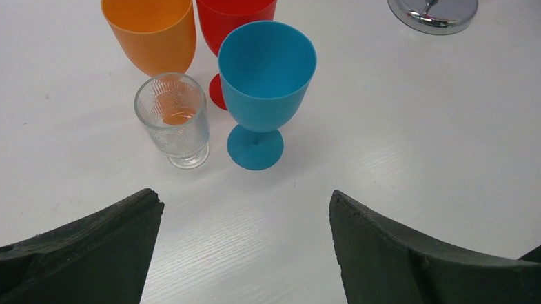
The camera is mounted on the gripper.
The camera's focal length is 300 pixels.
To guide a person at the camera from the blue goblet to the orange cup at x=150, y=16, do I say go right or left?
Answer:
left
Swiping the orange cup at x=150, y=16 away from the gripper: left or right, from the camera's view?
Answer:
left
